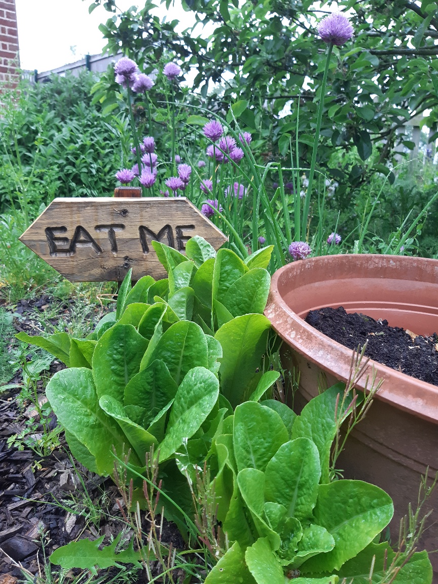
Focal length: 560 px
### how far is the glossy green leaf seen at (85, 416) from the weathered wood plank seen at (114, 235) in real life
0.323 metres

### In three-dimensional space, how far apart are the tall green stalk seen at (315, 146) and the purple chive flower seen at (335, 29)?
0.147 metres

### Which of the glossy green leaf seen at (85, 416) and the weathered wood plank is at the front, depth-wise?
The glossy green leaf

